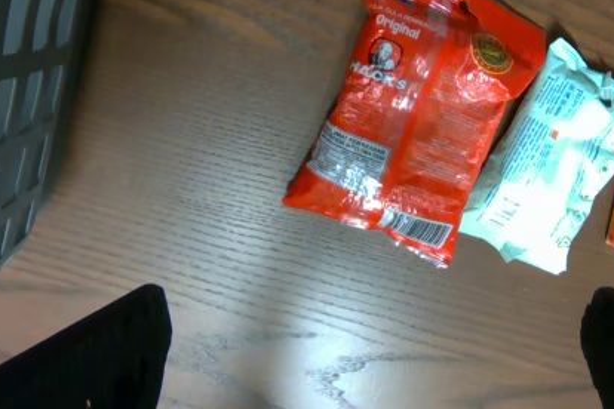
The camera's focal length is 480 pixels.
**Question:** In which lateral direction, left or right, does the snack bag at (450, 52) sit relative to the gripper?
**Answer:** right

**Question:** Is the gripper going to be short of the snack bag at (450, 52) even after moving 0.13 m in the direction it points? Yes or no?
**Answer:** yes

